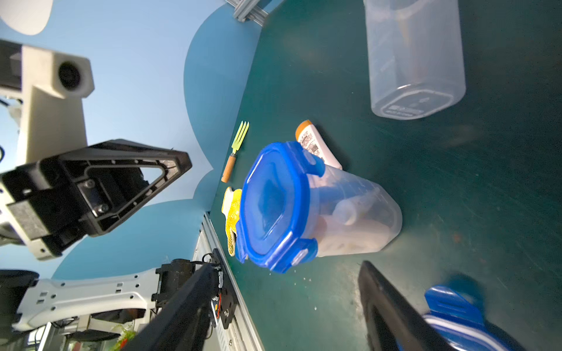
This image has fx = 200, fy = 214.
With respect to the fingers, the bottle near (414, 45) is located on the right.
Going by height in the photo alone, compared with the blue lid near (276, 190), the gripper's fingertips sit lower.
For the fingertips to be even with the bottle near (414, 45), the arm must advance 12.9 centimeters.
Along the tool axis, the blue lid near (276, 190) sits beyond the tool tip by 5.6 centimeters.
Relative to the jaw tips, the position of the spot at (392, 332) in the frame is lower.
